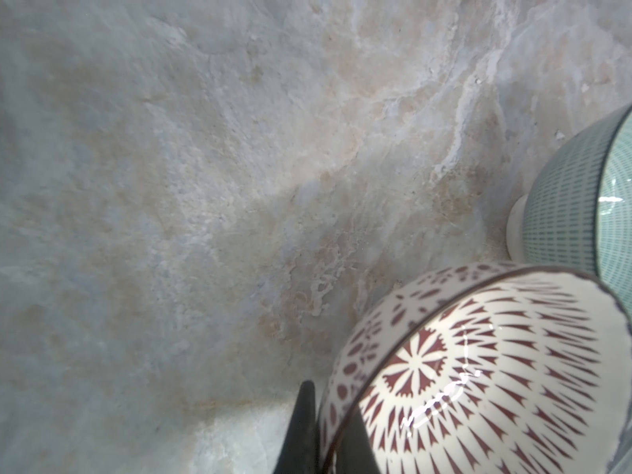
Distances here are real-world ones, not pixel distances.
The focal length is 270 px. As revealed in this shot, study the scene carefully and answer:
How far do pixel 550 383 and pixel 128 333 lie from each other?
0.553 feet

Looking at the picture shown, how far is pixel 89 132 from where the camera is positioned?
101 mm

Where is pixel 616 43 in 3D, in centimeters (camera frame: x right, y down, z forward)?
(22.3, -13.4, 19.3)

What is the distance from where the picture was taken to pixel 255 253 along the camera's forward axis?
4.64 inches

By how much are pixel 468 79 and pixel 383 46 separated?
5.7 centimetres

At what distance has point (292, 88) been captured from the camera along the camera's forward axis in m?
0.12

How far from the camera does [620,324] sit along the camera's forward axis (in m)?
0.08

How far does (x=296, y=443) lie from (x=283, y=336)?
5.7cm

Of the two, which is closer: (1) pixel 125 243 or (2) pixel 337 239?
(1) pixel 125 243

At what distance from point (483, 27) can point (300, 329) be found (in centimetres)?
19.1

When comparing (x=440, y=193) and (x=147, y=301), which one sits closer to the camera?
(x=147, y=301)

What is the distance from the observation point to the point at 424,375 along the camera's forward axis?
125 mm

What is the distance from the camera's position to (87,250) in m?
0.10

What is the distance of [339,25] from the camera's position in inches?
5.10

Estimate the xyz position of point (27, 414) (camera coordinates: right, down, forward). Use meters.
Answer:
(-0.102, 0.058, 0.095)

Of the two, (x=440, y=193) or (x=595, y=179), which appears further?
(x=440, y=193)

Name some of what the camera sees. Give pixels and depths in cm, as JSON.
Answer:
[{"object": "lattice bowl", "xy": [484, 369], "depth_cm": 12.0}]

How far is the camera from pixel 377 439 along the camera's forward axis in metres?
0.11
